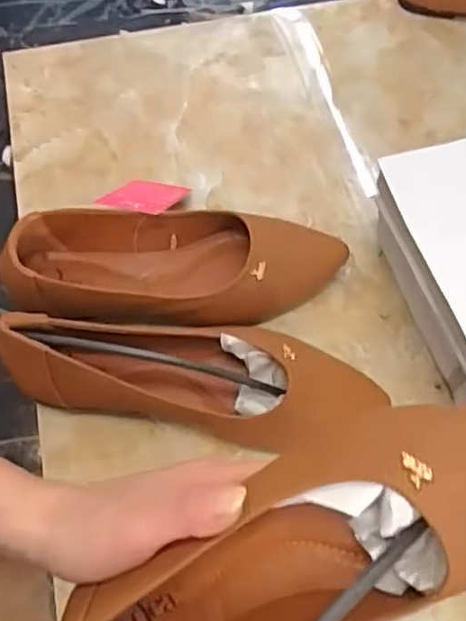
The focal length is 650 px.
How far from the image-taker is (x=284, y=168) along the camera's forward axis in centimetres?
56.6

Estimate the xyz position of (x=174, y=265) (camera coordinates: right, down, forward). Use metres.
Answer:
(-0.045, -0.035, 0.500)

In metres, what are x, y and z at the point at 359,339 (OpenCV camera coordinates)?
(0.094, 0.022, 0.485)

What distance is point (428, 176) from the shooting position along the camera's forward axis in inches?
17.87

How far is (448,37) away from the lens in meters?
0.632

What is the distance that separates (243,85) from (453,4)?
0.231 meters

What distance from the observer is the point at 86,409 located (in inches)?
17.56

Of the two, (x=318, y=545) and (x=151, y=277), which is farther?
(x=151, y=277)

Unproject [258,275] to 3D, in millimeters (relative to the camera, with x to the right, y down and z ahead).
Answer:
(18, -25, 460)

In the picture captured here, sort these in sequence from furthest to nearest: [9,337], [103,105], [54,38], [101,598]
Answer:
[54,38] → [103,105] → [9,337] → [101,598]

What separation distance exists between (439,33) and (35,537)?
0.586 m

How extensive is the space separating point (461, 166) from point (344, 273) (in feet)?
0.380

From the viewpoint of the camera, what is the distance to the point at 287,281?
46.9 cm

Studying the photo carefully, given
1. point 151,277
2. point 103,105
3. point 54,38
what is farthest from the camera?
point 54,38

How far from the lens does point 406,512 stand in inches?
9.77

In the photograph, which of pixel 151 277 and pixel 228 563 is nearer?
pixel 228 563

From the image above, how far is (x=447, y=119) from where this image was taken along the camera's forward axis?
56.3 cm

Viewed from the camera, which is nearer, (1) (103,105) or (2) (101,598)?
(2) (101,598)

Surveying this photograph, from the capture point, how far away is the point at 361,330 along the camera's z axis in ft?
1.599

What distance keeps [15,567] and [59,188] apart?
29.9 cm

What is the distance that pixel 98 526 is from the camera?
0.937ft

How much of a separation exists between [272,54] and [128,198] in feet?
0.755

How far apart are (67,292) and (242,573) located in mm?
227
